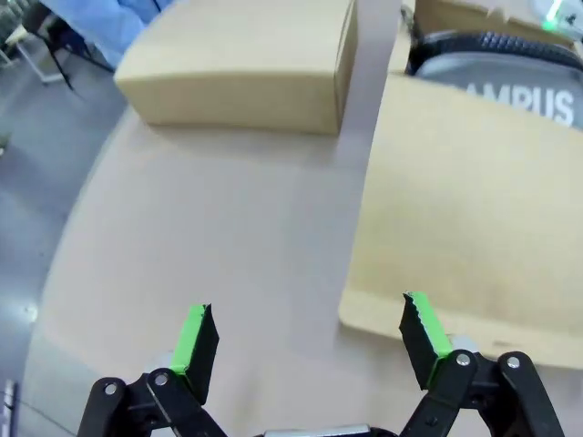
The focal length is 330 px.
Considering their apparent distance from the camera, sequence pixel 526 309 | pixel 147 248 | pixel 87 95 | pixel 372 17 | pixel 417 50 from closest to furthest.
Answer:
pixel 526 309
pixel 417 50
pixel 147 248
pixel 372 17
pixel 87 95

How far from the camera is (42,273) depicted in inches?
47.59

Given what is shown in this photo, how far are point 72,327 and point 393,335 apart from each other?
0.31m

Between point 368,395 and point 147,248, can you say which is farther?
point 147,248

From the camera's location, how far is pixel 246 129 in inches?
13.63

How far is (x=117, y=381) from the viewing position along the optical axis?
8.4 cm

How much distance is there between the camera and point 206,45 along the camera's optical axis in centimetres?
28.6

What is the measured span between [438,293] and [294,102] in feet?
0.68

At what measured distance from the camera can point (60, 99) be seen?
172.1 centimetres

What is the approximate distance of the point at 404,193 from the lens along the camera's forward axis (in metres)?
0.21

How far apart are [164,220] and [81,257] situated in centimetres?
11.3

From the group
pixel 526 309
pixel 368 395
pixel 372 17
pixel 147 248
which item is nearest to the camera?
pixel 526 309

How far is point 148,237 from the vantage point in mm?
312

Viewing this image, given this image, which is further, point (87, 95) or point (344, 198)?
point (87, 95)

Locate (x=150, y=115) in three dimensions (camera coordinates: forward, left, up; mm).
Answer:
(350, 165, 127)

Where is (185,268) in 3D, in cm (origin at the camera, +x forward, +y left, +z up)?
(29.3, 9.8, -4.1)

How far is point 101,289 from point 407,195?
0.30 m

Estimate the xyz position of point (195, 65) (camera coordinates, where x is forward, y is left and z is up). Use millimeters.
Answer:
(278, 90, 149)

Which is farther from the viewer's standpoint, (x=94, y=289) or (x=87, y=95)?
(x=87, y=95)

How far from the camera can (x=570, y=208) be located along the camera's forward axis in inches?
7.04

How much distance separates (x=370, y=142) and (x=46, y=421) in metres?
0.47

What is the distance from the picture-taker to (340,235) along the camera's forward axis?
28.5 cm

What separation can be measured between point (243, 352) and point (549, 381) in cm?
27.2
